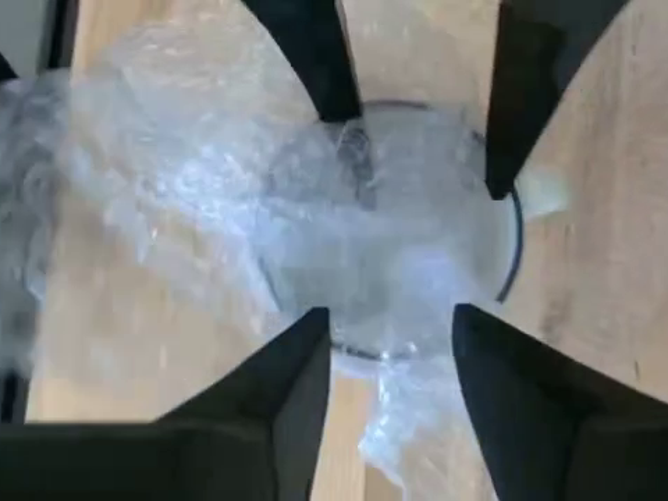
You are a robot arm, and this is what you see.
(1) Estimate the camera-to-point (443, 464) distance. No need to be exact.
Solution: Maybe 0.21 m.
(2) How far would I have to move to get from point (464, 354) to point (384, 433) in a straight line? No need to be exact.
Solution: Best guess: 0.13 m.
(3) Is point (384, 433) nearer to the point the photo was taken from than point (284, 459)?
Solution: No.
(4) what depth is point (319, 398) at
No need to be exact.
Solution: Around 0.09 m.
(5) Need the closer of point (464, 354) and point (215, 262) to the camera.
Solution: The nearer one is point (464, 354).
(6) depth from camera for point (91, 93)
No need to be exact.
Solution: Estimated at 0.24 m.
